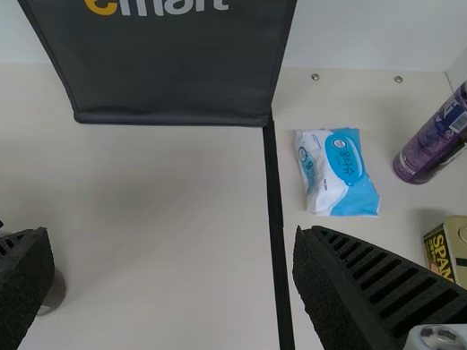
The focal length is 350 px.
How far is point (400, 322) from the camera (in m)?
0.072
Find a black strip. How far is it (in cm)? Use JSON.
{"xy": [271, 154], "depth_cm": 51.9}
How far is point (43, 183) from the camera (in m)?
0.490
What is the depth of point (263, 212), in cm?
47.8
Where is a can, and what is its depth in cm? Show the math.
Position in the image: (455, 125)
Edges: (432, 117), (466, 148)
Size in pixels = √((466 - 432)² + (148 - 117)²) = 46 px
True size ≈ 5.3 cm
Distance from the camera = focal length × true size / size in pixels = 350 × 5.3 / 46 = 40.3 cm
